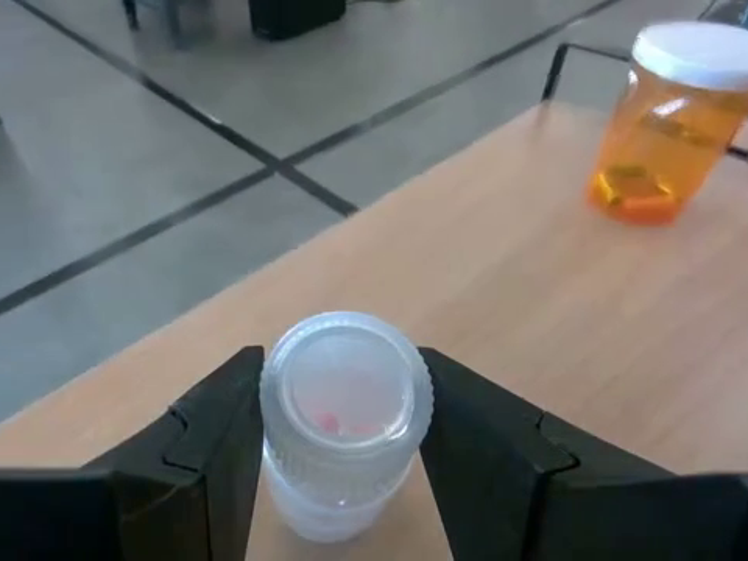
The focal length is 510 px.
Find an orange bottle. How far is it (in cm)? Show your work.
Pixel: (675, 120)
Edge pixels: (628, 80), (724, 152)
Size in pixels = √((724 - 628)² + (152 - 80)²) = 120 px
True size ≈ 4.6 cm
Distance from the camera = focal length · true size / size in pixels = 510 · 4.6 / 120 = 19.6 cm
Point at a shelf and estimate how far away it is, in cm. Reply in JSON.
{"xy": [532, 296], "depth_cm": 18.4}
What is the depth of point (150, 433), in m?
0.067
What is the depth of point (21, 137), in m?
2.353
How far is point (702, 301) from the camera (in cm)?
17.8
